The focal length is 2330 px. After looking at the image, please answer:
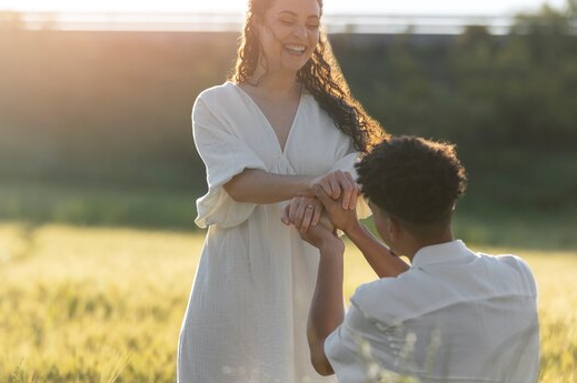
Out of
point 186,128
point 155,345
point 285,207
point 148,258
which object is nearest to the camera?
point 285,207

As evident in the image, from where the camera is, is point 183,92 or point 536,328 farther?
point 183,92

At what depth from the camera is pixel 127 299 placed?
14229 millimetres

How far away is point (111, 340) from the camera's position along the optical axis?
1089 cm

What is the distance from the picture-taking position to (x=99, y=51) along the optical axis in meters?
55.8

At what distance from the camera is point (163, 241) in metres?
33.8

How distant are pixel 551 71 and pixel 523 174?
247 cm

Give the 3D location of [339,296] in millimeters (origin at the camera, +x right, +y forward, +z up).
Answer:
(123, 5633, -255)

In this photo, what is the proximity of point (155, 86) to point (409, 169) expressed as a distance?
163ft

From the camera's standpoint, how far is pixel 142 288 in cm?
1531

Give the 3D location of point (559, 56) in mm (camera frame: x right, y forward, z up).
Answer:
(6358, 54660, 3179)

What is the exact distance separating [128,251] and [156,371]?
1844 centimetres

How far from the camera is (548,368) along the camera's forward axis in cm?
911

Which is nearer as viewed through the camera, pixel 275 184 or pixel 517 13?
pixel 275 184

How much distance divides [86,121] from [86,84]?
870mm

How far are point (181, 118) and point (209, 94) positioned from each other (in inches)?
1839

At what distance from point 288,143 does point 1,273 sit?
36.1 ft

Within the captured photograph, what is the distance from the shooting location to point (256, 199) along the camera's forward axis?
22.0 feet

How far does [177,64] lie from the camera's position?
55.3 m

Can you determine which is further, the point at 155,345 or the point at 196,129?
the point at 155,345

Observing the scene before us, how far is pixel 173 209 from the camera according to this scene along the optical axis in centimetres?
4455

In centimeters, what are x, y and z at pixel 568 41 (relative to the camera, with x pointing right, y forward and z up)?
(663, 5519, 355)

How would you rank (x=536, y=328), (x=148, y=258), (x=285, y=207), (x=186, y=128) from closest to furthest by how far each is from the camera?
(x=536, y=328) → (x=285, y=207) → (x=148, y=258) → (x=186, y=128)
